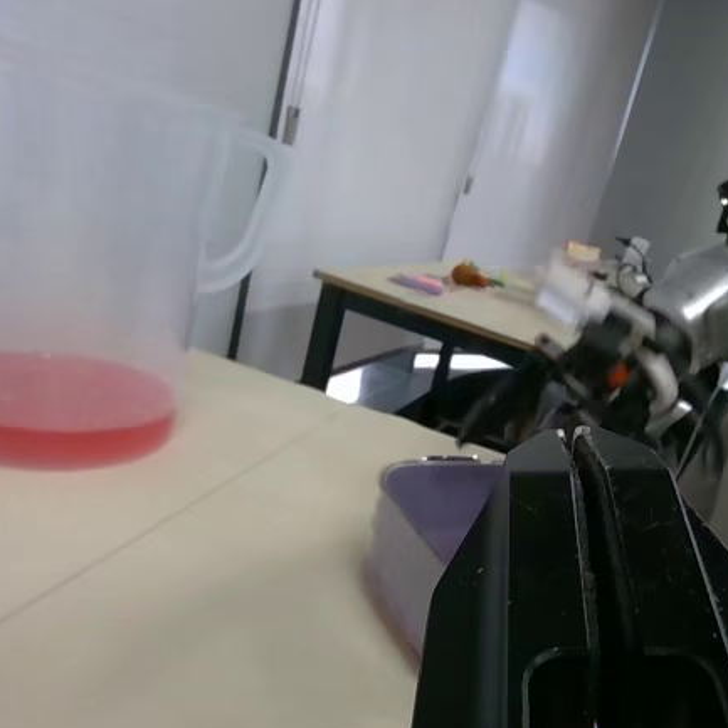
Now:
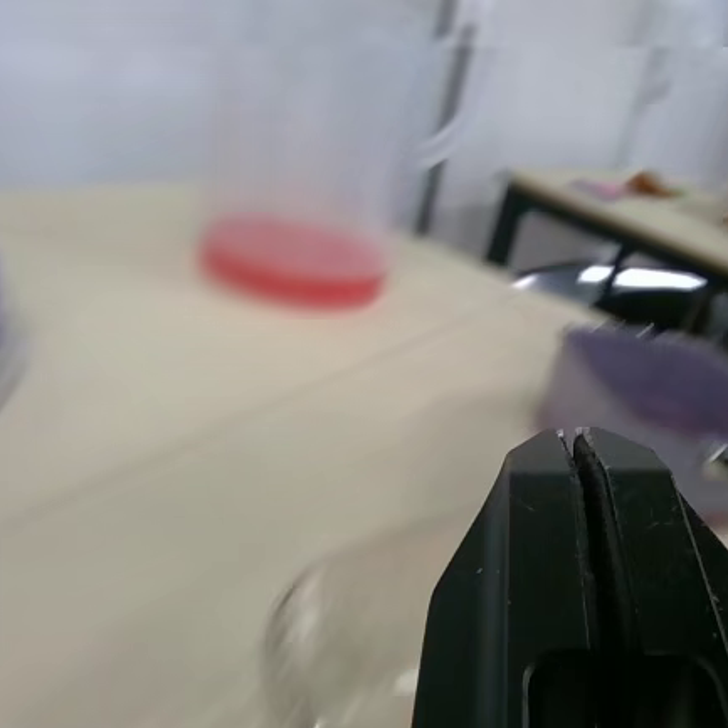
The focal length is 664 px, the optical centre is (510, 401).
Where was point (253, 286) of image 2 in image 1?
out of view
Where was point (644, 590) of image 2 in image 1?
on the gripper
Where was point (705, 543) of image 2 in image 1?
on the gripper
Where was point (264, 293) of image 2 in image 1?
[14, 452]
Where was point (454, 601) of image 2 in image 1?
on the gripper
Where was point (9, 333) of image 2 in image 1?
out of view
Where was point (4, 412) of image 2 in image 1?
out of view
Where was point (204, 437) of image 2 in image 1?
out of view
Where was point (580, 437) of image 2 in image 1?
on the gripper
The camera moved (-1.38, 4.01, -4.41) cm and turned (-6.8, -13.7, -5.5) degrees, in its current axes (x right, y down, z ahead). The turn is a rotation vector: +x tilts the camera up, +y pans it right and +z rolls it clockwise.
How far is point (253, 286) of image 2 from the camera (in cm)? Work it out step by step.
In image 1: out of view, so can't triangulate
Depth ≈ 53.0 cm
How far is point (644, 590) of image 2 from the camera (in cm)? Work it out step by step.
In image 1: it moves with the camera, so can't triangulate
Depth ≈ 6.1 cm
